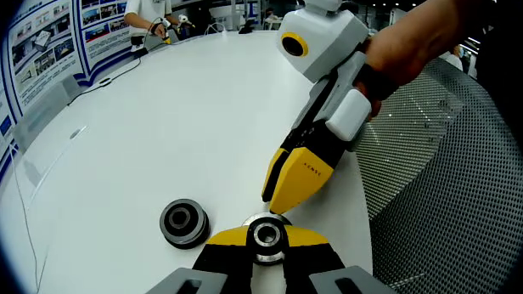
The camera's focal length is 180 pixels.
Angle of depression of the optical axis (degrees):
42 deg
